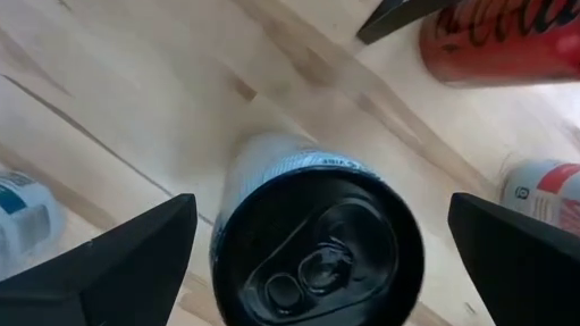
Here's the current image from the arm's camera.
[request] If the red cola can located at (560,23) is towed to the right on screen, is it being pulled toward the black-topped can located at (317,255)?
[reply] no
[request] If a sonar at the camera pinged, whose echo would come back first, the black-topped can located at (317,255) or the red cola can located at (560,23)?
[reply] the black-topped can
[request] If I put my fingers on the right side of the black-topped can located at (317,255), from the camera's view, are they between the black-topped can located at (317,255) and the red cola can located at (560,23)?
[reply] yes
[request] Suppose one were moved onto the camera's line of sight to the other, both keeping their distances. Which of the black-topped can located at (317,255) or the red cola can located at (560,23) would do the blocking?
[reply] the black-topped can
